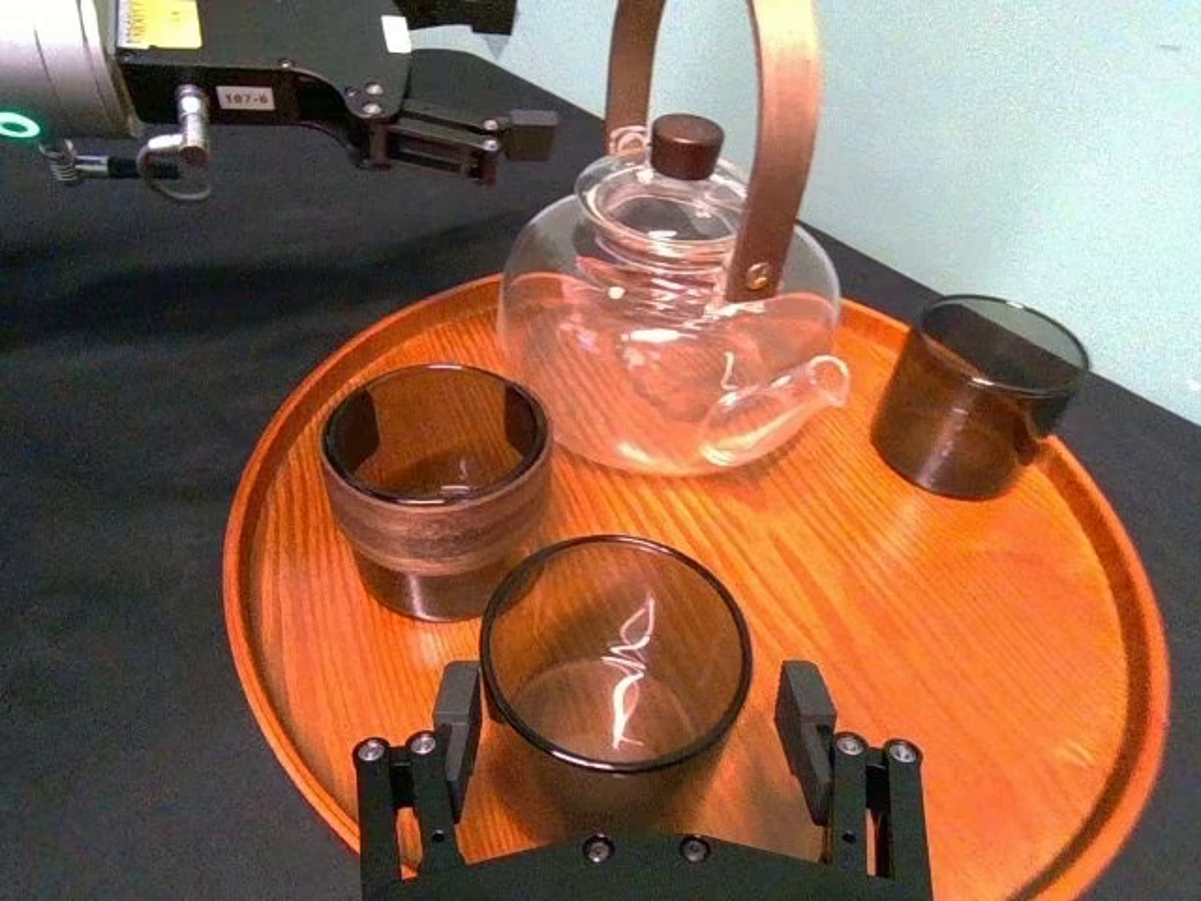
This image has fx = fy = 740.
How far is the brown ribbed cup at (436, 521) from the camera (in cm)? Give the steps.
Physical span ≈ 8.5 cm
Edge pixels: (436, 365), (436, 618)
Span in pixels = 618 - 365 = 253 px
Distance from the camera = focal length · physical span / span in pixels = 740 · 8.5 / 253 = 24.9 cm
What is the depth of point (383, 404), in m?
0.251
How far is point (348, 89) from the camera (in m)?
0.262
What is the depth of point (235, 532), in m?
0.253
